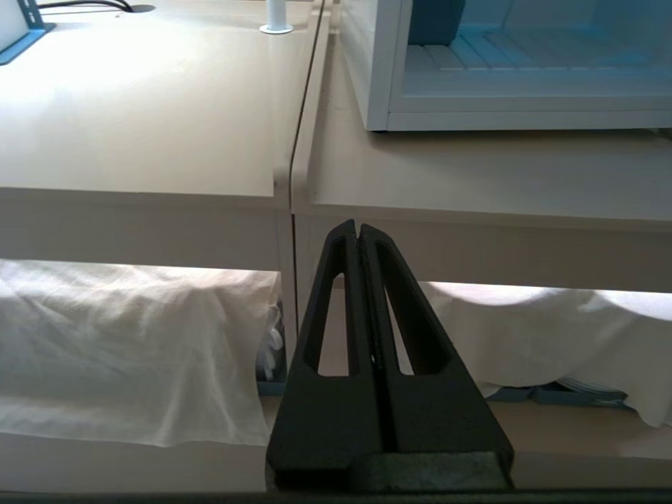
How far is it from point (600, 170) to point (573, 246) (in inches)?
3.70

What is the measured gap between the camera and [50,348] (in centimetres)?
74.7

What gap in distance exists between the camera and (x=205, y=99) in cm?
56.3

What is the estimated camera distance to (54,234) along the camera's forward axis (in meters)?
0.451

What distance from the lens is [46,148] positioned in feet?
1.531

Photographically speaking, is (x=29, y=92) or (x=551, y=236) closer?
(x=551, y=236)

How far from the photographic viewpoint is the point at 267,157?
0.462 metres

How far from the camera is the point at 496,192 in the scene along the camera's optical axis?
0.438 m

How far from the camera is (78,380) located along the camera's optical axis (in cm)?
76.0

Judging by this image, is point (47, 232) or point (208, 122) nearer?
point (47, 232)

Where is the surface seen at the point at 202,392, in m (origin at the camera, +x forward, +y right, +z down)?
(0.738, -0.219, 0.229)

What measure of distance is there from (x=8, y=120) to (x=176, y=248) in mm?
264

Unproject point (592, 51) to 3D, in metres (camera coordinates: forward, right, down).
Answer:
(0.570, 0.309, -0.243)

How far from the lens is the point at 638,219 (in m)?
0.419

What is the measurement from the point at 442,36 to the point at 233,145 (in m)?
0.294

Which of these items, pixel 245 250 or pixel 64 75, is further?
pixel 64 75

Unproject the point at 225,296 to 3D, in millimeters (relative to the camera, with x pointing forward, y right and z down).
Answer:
(706, -172, 69)

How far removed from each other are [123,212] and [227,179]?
0.343 feet

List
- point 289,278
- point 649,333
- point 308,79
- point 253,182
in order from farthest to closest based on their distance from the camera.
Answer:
1. point 649,333
2. point 308,79
3. point 289,278
4. point 253,182

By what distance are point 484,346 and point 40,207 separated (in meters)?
0.618

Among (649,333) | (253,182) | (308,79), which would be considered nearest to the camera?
(253,182)

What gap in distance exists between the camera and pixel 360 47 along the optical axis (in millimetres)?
508

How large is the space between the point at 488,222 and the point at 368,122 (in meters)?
0.160
